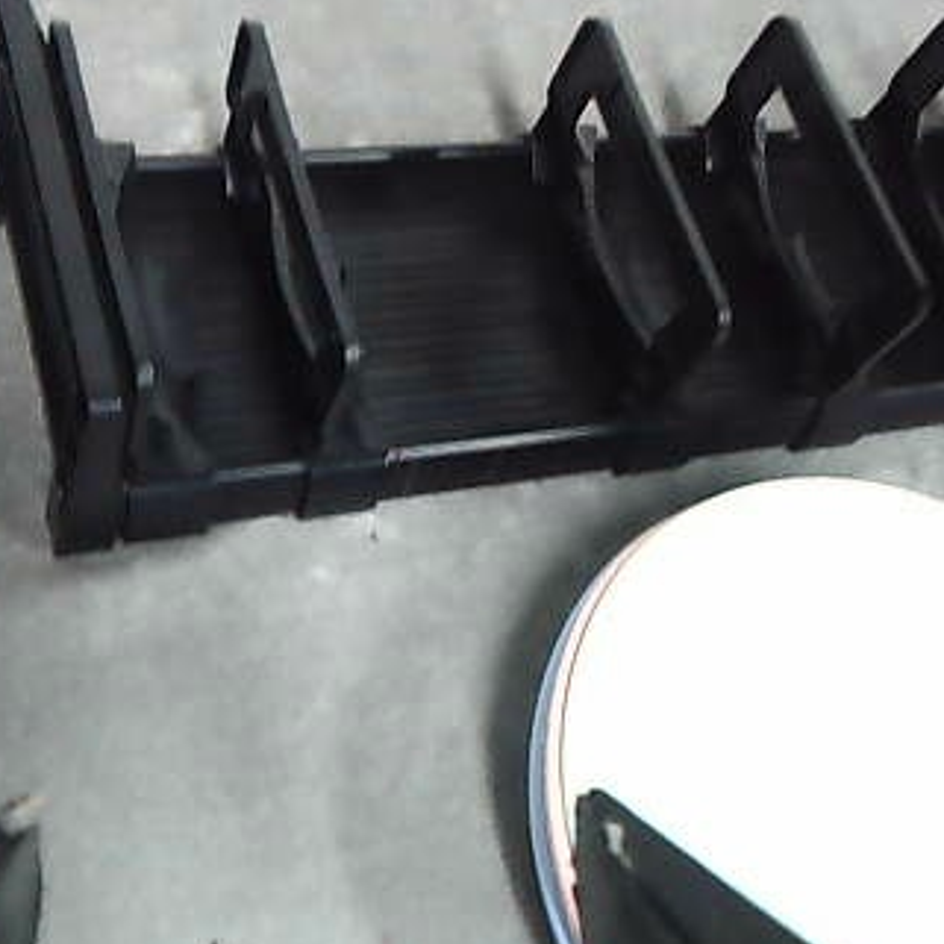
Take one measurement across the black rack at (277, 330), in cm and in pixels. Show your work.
True span ≈ 13.0 cm
Edge pixels: (605, 24), (605, 469)
Span in pixels = 469 − 24 = 445 px
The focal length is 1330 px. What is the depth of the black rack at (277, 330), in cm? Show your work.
Depth = focal length × true span / span in pixels = 1330 × 13.0 / 445 = 38.9 cm
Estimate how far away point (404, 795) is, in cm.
35.3
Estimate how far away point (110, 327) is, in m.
0.304
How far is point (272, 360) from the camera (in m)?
0.388
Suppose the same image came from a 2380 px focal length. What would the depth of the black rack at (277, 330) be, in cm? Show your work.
Depth = focal length × true span / span in pixels = 2380 × 13.0 / 445 = 69.5 cm
